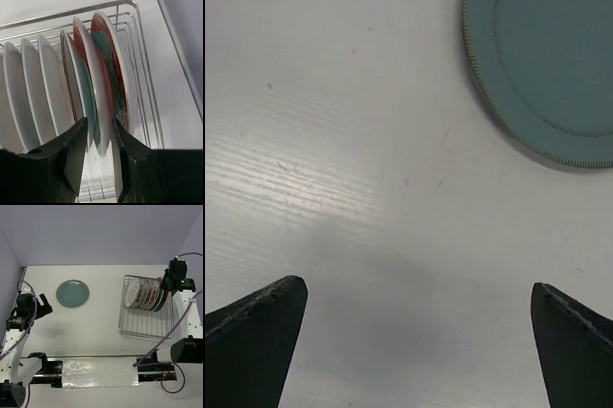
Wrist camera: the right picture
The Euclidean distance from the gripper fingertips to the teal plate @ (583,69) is 276 millimetres.
